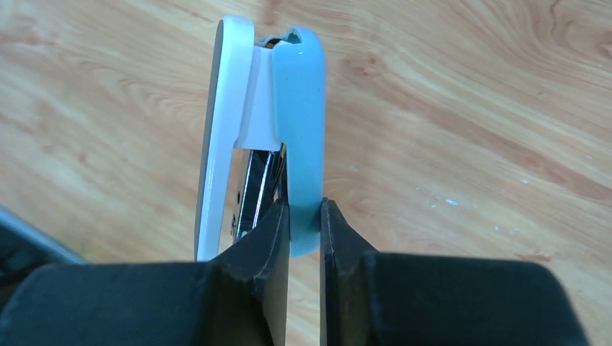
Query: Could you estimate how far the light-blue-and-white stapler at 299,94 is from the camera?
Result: About 11.9cm.
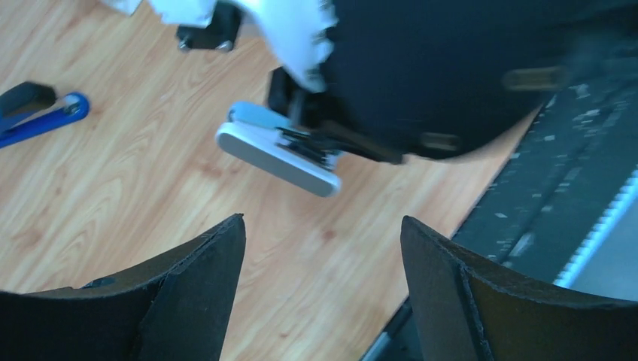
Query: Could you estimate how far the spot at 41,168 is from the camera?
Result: About 43.1cm.
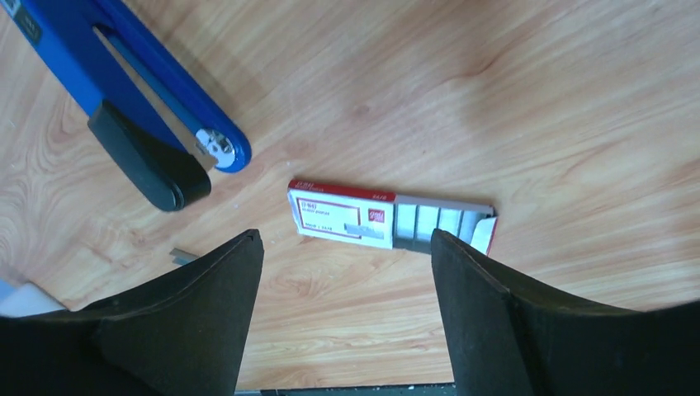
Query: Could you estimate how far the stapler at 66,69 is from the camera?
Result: About 17.1cm.
